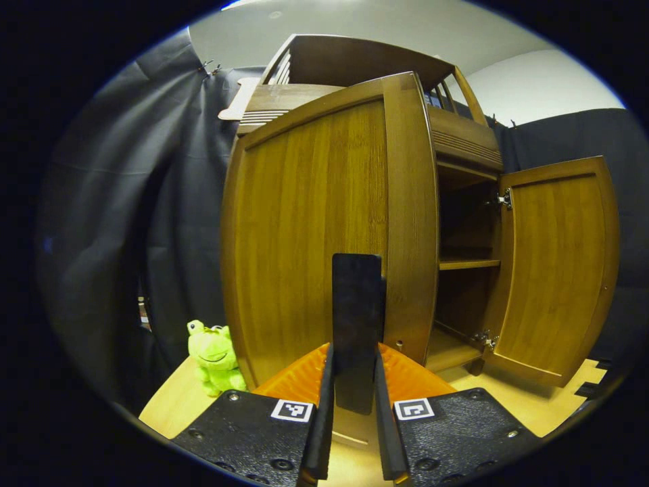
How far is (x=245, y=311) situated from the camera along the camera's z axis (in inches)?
9.48

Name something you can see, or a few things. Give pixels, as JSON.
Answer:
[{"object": "shelf", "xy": [468, 263]}]

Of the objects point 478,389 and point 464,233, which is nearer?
point 478,389

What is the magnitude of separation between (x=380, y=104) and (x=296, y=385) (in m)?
0.226

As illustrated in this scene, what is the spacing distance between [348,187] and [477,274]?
0.444 metres

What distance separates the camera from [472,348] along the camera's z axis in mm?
376

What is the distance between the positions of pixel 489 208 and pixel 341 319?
450mm

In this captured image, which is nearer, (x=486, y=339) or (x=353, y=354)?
(x=353, y=354)

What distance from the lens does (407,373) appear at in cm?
8.8

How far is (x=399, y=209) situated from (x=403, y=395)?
122mm

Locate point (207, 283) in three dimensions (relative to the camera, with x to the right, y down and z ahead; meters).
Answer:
(-0.337, 0.126, 0.545)

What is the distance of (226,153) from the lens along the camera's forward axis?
55.7 cm

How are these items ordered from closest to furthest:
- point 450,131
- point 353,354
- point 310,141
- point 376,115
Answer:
point 353,354 → point 376,115 → point 310,141 → point 450,131

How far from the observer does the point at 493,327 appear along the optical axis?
327 millimetres

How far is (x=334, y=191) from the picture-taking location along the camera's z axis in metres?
0.164

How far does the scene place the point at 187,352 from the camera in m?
0.464

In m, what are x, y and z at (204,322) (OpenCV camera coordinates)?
(-0.368, 0.260, 0.536)

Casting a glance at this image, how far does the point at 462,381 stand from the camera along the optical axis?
323mm
